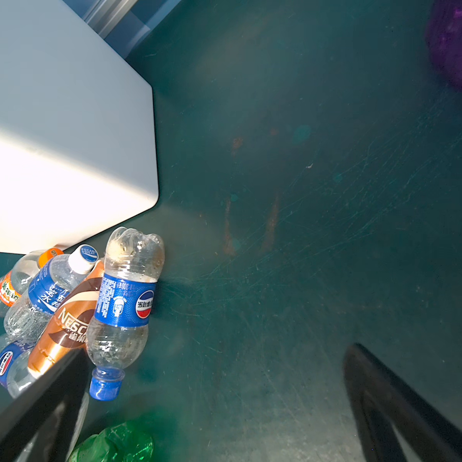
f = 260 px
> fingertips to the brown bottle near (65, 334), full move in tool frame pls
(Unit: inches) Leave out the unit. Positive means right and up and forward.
[-6, -6, 6]
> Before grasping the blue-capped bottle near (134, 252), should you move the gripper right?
No
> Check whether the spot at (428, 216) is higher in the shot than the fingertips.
Yes
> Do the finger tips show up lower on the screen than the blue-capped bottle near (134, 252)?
Yes
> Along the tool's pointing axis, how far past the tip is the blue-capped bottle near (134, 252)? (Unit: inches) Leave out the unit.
6
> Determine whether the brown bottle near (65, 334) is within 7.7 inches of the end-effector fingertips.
No
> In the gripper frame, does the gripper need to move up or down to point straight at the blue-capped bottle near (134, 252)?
down
